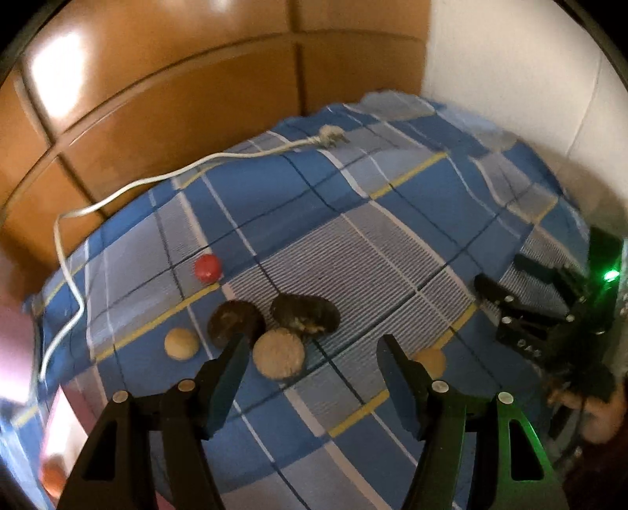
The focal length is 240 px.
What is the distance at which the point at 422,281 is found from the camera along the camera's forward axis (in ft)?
0.651

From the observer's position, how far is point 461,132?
1.149 ft

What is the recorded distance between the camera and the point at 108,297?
0.200 m

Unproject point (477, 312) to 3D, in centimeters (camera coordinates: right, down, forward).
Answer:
(14.8, 3.5, 17.7)

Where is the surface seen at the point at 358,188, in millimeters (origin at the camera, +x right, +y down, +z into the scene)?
(52, -97, 258)

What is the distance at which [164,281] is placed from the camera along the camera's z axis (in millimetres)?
210

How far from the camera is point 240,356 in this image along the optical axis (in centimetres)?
10.1

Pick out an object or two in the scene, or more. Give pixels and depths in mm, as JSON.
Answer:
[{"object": "pale round fruit", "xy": [278, 358], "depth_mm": 148}, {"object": "checked bedspread", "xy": [393, 255], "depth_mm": 215}]

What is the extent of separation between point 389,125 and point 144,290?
1.417 ft

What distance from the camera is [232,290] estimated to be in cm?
20.4

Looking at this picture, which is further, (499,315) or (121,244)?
(121,244)

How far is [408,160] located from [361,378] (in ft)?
0.819

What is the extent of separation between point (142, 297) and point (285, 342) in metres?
0.163

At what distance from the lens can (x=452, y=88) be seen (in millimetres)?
402

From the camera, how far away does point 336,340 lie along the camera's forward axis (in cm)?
17.8

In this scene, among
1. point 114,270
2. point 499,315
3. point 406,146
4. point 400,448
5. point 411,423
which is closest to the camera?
point 411,423

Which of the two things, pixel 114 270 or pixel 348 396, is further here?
pixel 114 270

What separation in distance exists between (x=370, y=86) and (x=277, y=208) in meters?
0.399
